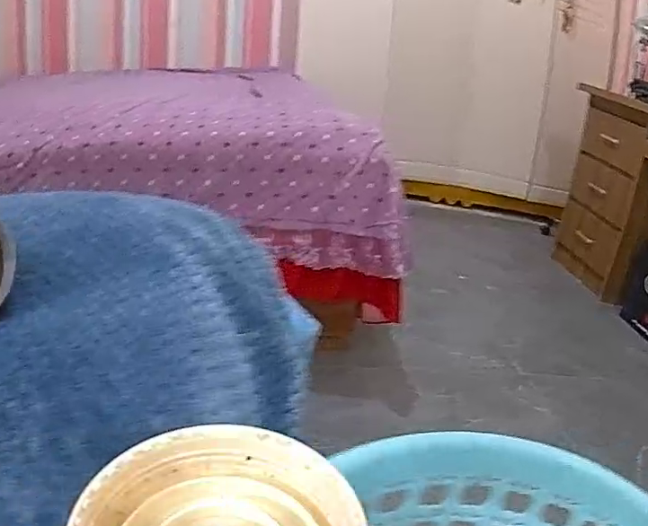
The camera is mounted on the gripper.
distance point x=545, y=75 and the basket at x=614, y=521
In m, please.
2.63 m
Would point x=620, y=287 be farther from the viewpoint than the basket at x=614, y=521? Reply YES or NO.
YES
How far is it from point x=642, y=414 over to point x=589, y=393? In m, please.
0.17 m
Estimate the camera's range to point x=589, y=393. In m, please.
1.28 m
